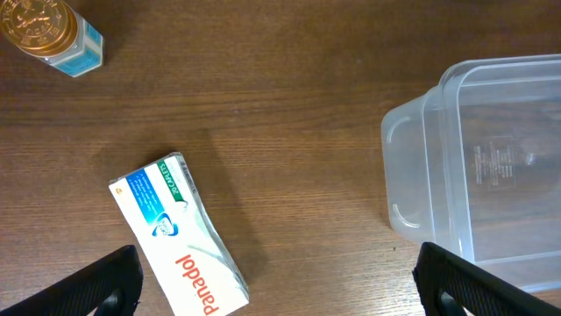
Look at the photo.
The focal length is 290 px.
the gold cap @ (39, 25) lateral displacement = left by 14.6 centimetres
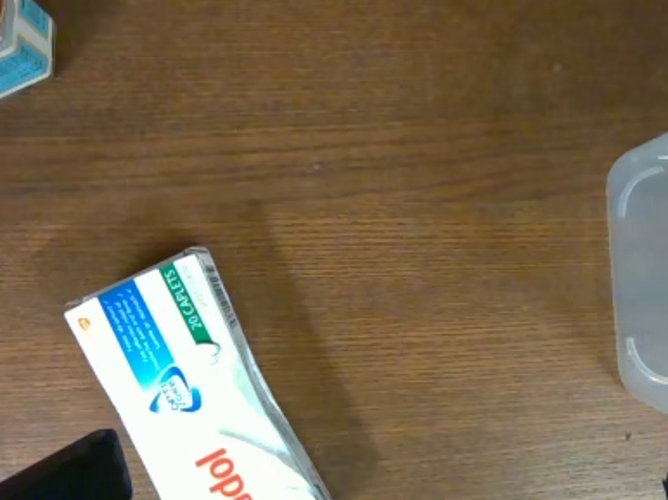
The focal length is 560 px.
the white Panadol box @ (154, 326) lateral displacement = left by 8.5 centimetres
